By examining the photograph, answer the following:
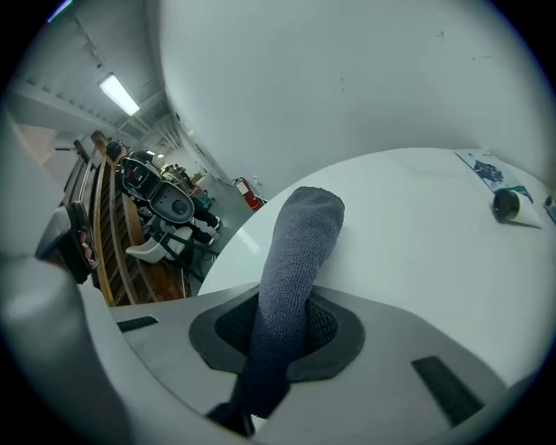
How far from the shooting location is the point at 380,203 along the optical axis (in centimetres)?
13.6

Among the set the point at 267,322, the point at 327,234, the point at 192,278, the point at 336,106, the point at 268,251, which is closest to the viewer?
the point at 267,322

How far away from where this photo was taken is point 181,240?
1.02 metres

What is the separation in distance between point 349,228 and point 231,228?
5.450 feet

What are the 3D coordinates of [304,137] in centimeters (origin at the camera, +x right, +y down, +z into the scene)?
(9.5, -32.0, 45.0)

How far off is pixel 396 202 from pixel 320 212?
11.3cm

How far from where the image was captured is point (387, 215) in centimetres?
12.3

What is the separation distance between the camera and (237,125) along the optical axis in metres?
0.72

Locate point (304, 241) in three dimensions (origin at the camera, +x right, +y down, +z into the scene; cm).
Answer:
(1.7, 1.4, 8.6)

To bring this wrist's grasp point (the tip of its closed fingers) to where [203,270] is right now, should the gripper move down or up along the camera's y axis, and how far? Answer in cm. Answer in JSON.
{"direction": "down", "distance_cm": 55.3}

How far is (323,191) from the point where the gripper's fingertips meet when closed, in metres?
0.10

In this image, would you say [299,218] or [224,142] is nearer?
[299,218]

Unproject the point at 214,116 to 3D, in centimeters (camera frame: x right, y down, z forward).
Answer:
(-53.2, -85.2, 82.9)

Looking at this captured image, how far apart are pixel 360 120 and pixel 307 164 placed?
0.30 m

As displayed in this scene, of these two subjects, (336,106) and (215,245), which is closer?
(336,106)

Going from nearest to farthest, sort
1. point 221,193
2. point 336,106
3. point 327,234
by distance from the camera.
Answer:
point 327,234 < point 336,106 < point 221,193

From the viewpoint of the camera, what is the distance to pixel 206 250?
4.211 feet

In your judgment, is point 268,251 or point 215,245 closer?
point 268,251

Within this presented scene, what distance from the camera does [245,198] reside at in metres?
1.54

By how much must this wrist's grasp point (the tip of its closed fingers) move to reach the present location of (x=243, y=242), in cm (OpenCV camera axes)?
(-4.9, -1.9, 9.3)

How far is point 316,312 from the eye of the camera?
0.213 ft

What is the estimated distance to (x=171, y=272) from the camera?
47.70 inches

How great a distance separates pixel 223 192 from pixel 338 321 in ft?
9.51

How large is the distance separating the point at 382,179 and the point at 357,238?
0.356 feet

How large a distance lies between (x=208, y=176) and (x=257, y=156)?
3.18 metres

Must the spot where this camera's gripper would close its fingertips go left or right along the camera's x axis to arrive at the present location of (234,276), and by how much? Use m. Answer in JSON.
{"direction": "left", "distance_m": 0.054}

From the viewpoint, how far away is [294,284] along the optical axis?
0.237 feet
